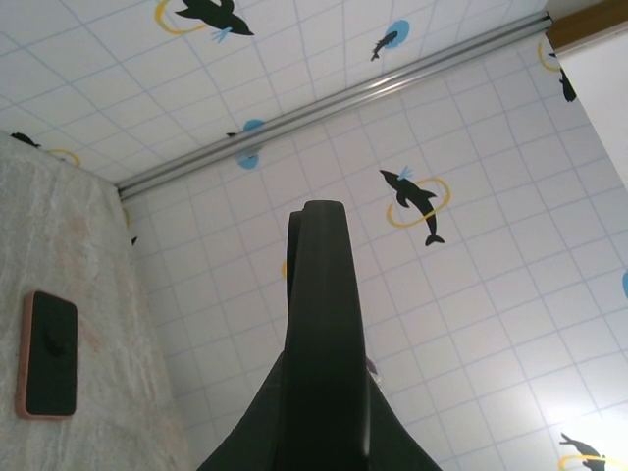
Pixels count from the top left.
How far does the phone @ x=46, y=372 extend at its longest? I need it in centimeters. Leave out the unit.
14.6
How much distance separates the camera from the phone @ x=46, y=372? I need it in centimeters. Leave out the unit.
43.6
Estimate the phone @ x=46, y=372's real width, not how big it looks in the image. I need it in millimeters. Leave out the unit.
67
